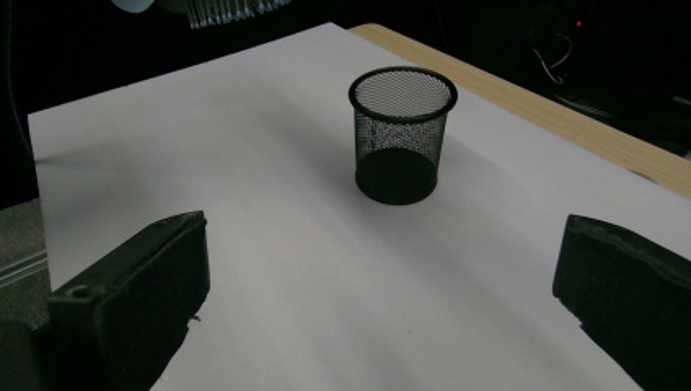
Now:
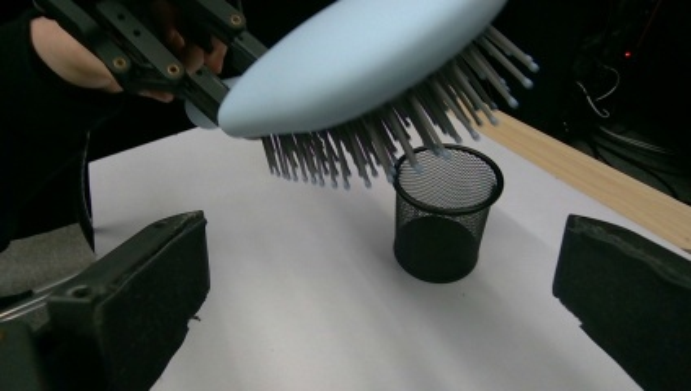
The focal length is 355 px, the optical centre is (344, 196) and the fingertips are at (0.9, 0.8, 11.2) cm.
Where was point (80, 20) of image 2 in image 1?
out of view
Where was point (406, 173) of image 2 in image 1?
[363, 90]
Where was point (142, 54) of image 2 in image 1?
out of view
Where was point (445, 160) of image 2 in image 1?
[402, 79]
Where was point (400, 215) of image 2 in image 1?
[358, 135]
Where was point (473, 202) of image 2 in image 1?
[429, 111]
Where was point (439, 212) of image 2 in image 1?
[396, 121]
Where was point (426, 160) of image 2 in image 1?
[383, 79]
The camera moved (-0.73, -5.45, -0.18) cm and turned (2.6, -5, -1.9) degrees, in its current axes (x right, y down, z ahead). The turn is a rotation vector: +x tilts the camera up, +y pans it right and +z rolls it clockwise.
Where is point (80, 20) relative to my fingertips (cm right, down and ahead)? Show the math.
In image 1: out of view, so can't triangulate
Depth ≈ 15.5 cm
Right of the camera = (x − centre x) × depth ÷ focal length = (80 − 344) × 15.5 ÷ 355 = -11.5 cm
Down from the camera = (y − centre y) × depth ÷ focal length = (20 − 196) × 15.5 ÷ 355 = -7.7 cm
From the fingertips = (right, down, depth) − fingertips = (-11.5, -7.7, 15.5) − (0.9, 0.8, 11.2) = (-12.4, -8.5, 4.3) cm
If I closed now, would that point be between the fingertips? no
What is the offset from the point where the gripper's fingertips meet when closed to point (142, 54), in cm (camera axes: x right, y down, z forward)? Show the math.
In image 1: out of view, so can't triangulate
Depth ≈ 16.1 cm
Right of the camera = (x − centre x) × depth ÷ focal length = (142 − 344) × 16.1 ÷ 355 = -9.2 cm
Down from the camera = (y − centre y) × depth ÷ focal length = (54 − 196) × 16.1 ÷ 355 = -6.4 cm
From the fingertips = (right, down, depth) − fingertips = (-9.2, -6.4, 16.1) − (0.9, 0.8, 11.2) = (-10.1, -7.2, 4.9) cm
If I closed now, would that point be between the fingertips? no
